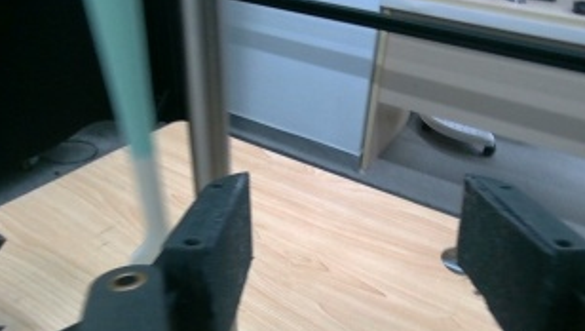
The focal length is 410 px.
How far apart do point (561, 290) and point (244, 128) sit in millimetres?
1909

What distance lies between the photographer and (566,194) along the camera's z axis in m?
1.695

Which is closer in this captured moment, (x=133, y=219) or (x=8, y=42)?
(x=133, y=219)

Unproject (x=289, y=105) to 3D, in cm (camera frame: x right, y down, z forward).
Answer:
(-0.9, -25.6, 178.7)

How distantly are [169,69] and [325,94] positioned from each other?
0.615 m

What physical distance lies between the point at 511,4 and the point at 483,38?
0.359 m

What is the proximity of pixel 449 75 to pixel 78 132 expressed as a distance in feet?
4.858

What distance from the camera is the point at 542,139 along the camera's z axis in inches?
52.51

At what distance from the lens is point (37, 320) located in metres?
0.417

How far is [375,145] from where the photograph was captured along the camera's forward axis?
1777 mm

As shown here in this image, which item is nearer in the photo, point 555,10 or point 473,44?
point 473,44

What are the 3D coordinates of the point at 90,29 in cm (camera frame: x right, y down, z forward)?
(-75.6, -50.9, 161.1)

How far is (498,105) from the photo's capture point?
1.361m

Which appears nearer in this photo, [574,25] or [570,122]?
[574,25]

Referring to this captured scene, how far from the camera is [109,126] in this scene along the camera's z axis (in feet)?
6.472

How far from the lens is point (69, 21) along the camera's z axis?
5.045ft

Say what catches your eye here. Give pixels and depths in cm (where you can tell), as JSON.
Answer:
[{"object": "green handle", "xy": [118, 54]}, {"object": "pole", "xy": [204, 71], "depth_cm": 17.4}]

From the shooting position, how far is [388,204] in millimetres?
596
